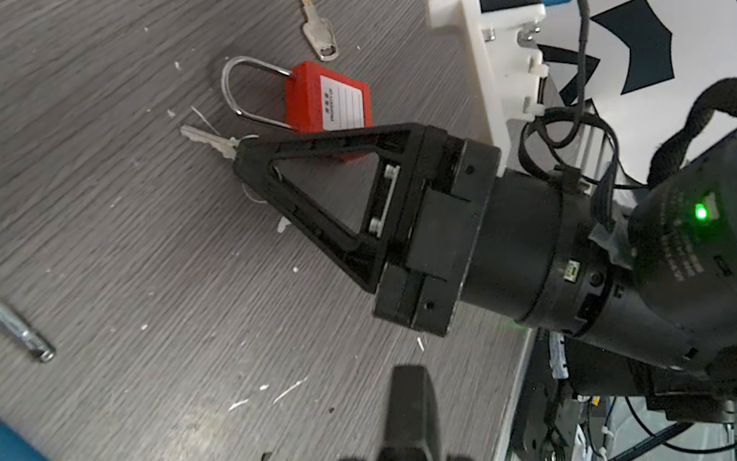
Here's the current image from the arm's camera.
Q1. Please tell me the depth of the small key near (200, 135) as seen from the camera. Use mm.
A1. Close to 233 mm.

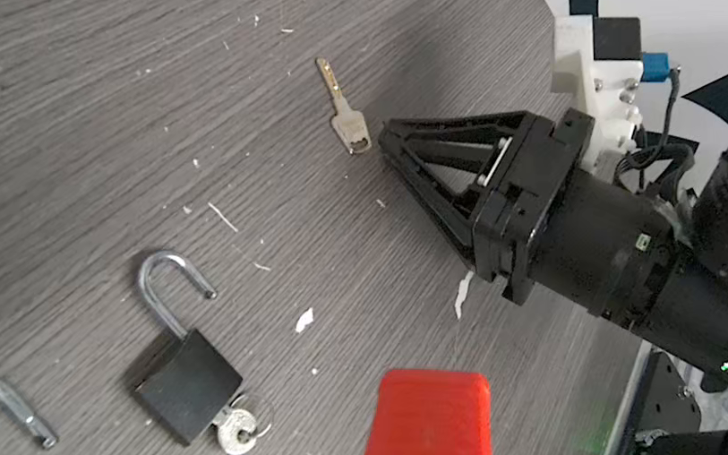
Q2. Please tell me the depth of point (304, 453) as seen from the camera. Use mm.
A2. Close to 261 mm.

